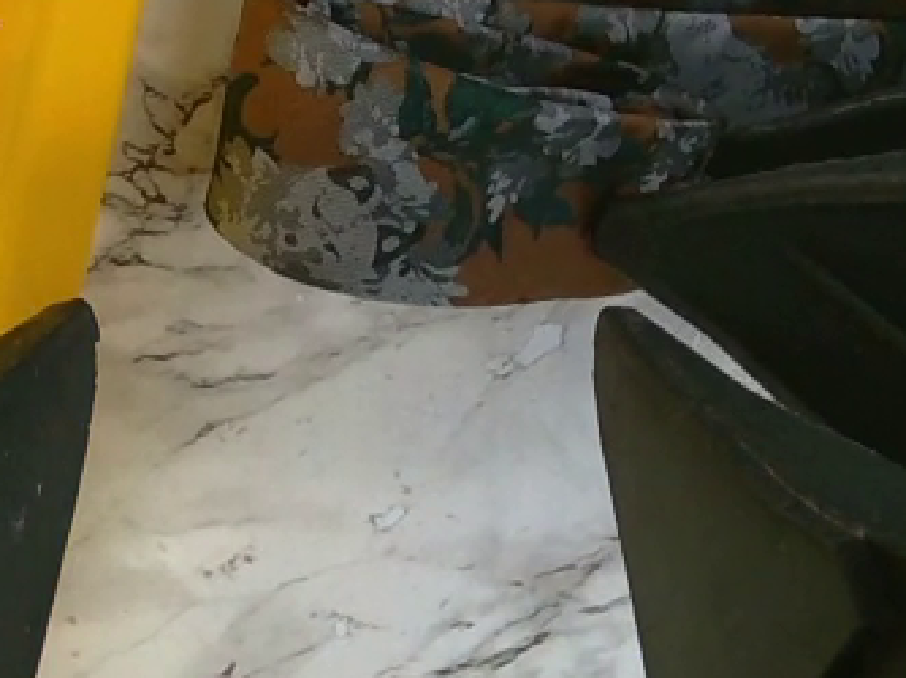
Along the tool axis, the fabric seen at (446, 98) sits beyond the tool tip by 39 millimeters.
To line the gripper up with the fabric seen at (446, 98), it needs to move 15 millimeters right.
